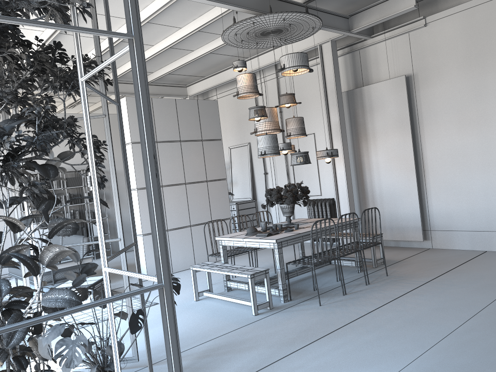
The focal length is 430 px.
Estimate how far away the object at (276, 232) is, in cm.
596.5
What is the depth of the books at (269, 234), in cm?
566.4
